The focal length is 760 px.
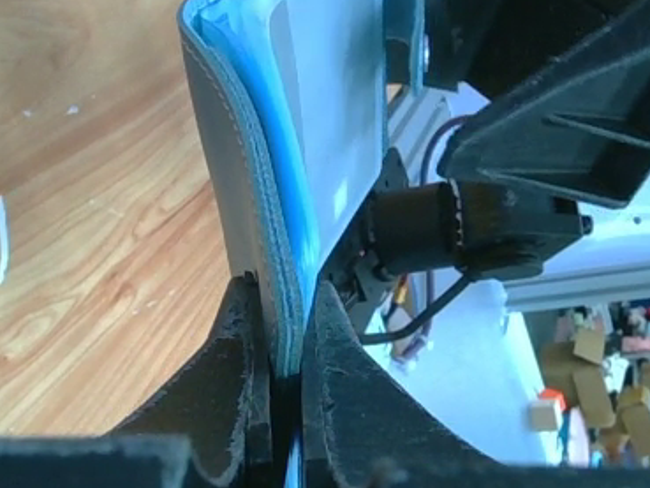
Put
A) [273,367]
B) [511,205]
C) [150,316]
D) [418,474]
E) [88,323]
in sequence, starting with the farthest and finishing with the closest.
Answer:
[511,205] → [150,316] → [88,323] → [273,367] → [418,474]

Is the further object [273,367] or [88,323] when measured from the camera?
[88,323]

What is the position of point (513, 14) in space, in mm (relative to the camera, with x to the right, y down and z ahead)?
(69, -85, 280)

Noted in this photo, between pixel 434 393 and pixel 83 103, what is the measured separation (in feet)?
1.395

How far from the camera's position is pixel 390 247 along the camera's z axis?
0.544 m

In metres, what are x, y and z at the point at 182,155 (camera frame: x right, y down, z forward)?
(-0.074, -0.046, 0.390)

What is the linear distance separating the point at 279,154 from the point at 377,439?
58mm

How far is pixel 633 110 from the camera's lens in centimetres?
24.2

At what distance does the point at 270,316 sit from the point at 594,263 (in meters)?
0.781

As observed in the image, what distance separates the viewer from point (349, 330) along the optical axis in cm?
11.6

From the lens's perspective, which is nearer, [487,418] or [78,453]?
[78,453]

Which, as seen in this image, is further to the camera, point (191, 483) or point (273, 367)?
point (273, 367)

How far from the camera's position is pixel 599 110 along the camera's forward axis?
234mm

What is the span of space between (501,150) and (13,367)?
7.45 inches

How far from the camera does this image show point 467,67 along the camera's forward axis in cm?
29.5

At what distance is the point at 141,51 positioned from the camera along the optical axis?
1.218 ft

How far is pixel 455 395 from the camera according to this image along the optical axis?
704mm

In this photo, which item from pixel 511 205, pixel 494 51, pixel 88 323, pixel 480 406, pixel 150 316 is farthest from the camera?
pixel 480 406

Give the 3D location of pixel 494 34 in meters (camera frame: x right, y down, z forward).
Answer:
(0.064, -0.079, 0.286)

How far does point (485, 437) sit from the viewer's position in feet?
2.504

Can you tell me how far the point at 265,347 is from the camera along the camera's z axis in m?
0.107

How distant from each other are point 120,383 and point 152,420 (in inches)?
10.18

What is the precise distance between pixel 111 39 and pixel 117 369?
15.3 centimetres
